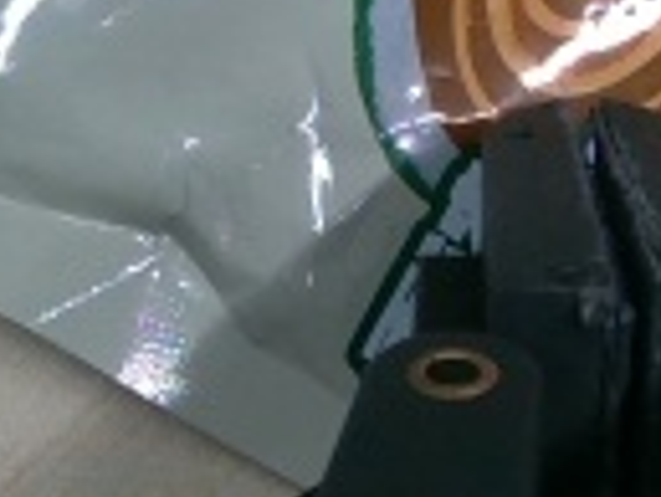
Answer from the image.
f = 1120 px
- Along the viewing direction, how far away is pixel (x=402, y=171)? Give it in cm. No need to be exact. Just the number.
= 11
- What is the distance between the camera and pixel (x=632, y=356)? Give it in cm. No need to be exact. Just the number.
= 8
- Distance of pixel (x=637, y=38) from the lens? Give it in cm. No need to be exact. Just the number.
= 11
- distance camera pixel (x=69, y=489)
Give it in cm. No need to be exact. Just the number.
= 11
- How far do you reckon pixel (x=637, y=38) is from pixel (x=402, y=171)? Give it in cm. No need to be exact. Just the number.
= 3
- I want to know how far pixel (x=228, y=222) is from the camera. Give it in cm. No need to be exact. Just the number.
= 11
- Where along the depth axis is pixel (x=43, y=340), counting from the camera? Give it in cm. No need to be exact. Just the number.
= 11
